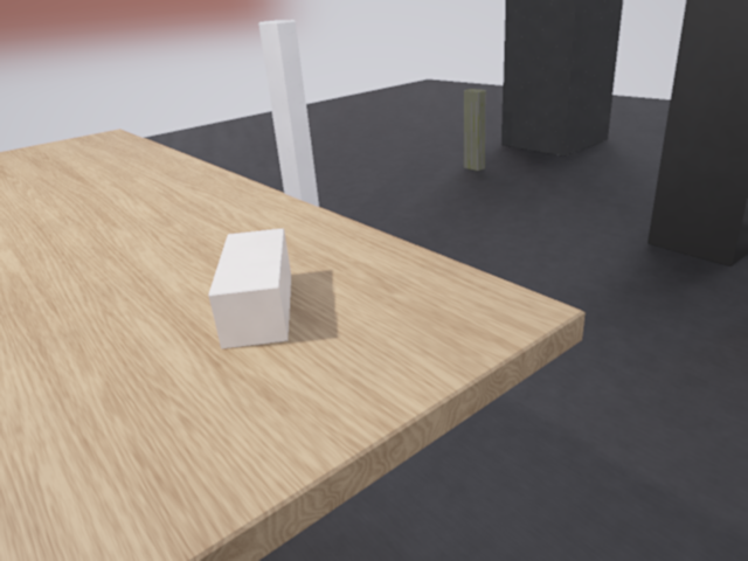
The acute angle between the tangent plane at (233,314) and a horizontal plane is 90°.
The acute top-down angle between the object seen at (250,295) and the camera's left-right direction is 84°.
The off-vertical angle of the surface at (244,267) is 90°.
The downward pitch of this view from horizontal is 27°.
